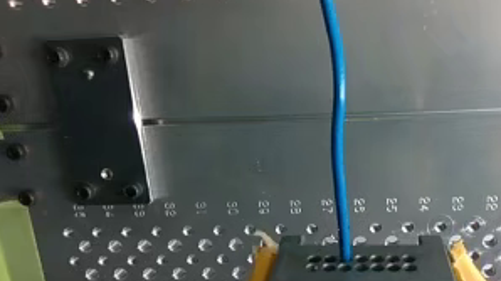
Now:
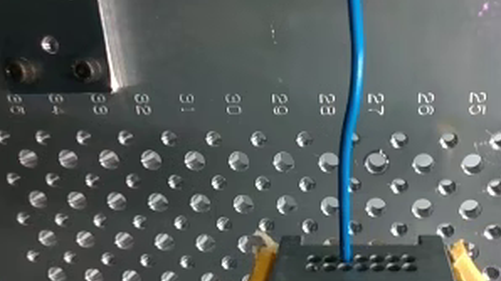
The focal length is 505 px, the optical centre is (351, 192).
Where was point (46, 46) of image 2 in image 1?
[104, 175]
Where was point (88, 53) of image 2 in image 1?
[133, 178]
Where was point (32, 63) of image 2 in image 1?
[95, 187]
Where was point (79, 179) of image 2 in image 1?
[123, 259]
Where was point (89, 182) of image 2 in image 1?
[130, 261]
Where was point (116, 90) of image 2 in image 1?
[153, 201]
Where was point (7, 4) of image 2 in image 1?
[76, 147]
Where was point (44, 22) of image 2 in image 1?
[104, 159]
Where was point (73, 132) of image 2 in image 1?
[119, 228]
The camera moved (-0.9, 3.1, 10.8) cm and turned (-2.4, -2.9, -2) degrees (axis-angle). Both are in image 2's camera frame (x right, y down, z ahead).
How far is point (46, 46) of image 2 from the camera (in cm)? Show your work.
Match in image 1: (104, 175)
Lens distortion: small
With the camera's turn undone = (104, 175) rotated by (2.4, 2.9, 2) degrees = (135, 146)
Parallax in y = 146 − 46 = 100 px
Pixels from centre = 146 − 192 = -46 px
Depth = (focal length × move down − pixels from centre × move ahead) ÷ parallax = (505 × 3.1 − (-46) × 10.8) ÷ 100 = (1565.5 − (-496.8)) ÷ 100 = 2062.3 ÷ 100 = 20.6 cm
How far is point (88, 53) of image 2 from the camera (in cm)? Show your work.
Match in image 1: (133, 178)
Lens distortion: small
With the camera's turn undone = (133, 178) rotated by (2.4, 2.9, 2) degrees = (163, 150)
Parallax in y = 150 − 53 = 97 px
Pixels from centre = 150 − 192 = -42 px
Depth = (focal length × move down − pixels from centre × move ahead) ÷ parallax = (505 × 3.1 − (-42) × 10.8) ÷ 97 = (1565.5 − (-453.6)) ÷ 97 = 2019.1 ÷ 97 = 20.8 cm
